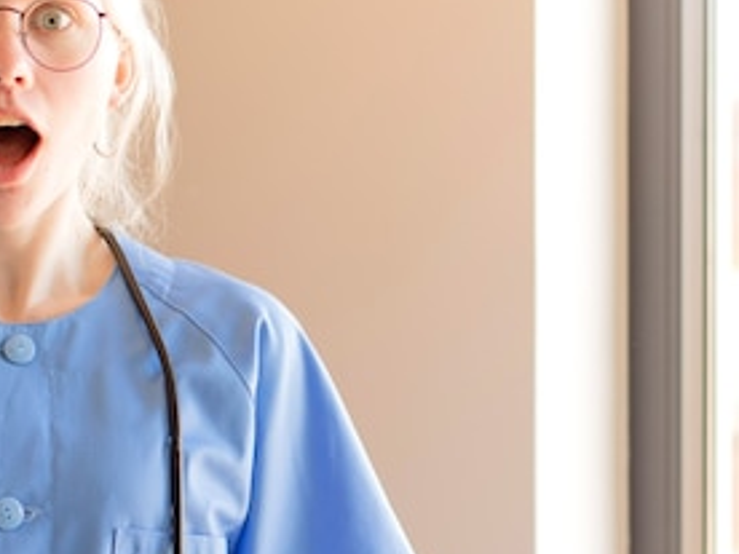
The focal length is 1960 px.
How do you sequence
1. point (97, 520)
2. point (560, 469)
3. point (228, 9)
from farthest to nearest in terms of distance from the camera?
point (228, 9) → point (560, 469) → point (97, 520)

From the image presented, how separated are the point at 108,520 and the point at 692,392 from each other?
0.66 metres

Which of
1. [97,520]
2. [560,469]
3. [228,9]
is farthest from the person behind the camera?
[228,9]

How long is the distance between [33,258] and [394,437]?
60 cm

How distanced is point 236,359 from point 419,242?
49 cm

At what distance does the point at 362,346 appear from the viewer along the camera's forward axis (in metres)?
1.92

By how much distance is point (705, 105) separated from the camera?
70.0 inches

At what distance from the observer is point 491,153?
5.84 ft

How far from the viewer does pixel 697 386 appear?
5.84 ft

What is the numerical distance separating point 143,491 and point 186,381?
0.09 metres

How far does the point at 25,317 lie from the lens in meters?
1.37

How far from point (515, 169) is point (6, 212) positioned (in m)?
0.59

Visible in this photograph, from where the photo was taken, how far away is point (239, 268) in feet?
6.87

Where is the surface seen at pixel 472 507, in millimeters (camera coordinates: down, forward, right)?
(210, 1802, 93)

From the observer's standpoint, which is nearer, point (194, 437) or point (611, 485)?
point (194, 437)

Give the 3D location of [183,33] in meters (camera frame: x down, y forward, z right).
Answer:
(-0.27, 2.18, -0.21)

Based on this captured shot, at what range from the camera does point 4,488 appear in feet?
4.28

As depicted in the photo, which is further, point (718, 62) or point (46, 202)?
point (718, 62)

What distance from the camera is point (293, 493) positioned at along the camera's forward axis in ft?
4.67

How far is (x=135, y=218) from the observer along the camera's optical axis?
1556 millimetres

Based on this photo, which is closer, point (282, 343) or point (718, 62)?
point (282, 343)

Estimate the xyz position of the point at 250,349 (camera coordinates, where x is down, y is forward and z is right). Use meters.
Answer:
(0.05, 1.40, -0.08)

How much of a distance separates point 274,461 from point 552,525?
0.43 metres
